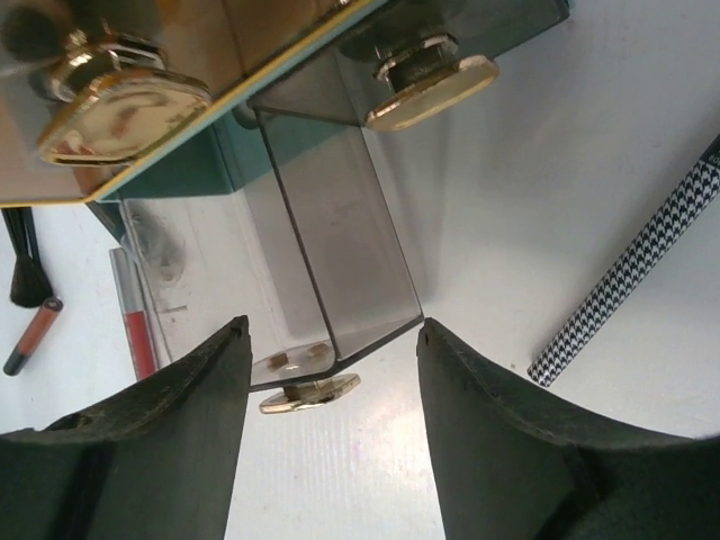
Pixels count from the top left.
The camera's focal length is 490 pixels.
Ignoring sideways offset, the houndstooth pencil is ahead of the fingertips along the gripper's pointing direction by 21mm.
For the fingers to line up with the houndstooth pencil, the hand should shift 99mm to the right.
